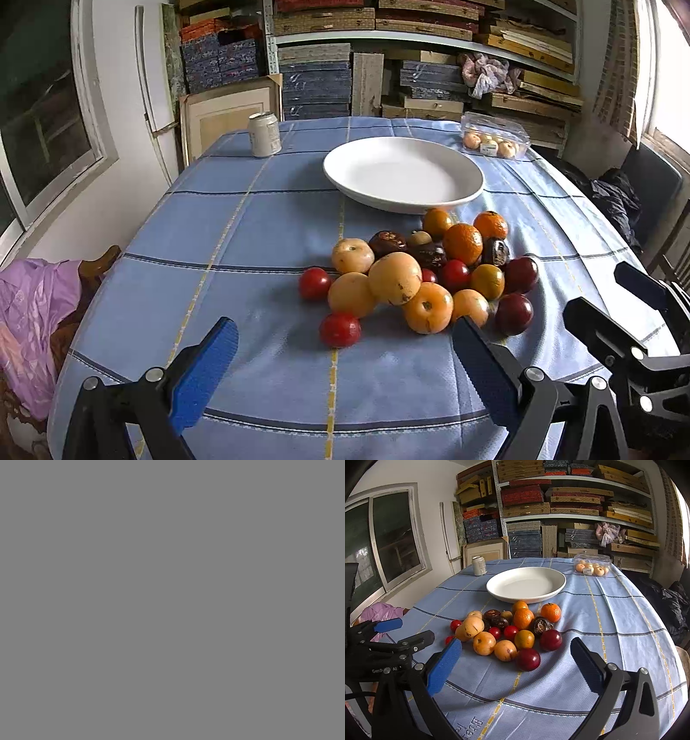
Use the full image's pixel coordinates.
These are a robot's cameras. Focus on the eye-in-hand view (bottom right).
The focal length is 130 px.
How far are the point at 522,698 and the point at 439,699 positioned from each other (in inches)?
5.62

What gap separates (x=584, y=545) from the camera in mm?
1182

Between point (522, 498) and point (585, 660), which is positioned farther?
point (522, 498)

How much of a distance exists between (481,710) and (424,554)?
161.4 centimetres

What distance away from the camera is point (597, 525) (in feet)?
3.448

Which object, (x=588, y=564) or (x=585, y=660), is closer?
(x=585, y=660)

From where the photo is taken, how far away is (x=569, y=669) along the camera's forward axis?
182 mm

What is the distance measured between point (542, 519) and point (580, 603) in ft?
4.384

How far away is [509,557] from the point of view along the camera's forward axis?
5.040ft

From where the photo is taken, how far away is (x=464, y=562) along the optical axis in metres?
1.613

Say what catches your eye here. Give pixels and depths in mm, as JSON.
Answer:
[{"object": "dark red plum", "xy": [528, 659], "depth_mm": 185}, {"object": "topmost oranges", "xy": [523, 618], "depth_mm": 259}]

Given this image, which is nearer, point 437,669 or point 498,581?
point 437,669

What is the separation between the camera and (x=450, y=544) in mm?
1429

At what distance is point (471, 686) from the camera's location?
0.177 metres

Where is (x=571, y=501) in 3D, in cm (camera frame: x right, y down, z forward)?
(57.4, -101.8, 97.4)

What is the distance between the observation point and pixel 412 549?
104.6 cm

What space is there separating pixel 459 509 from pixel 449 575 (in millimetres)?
948

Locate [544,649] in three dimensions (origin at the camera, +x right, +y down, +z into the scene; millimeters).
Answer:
(51, 83, 217)
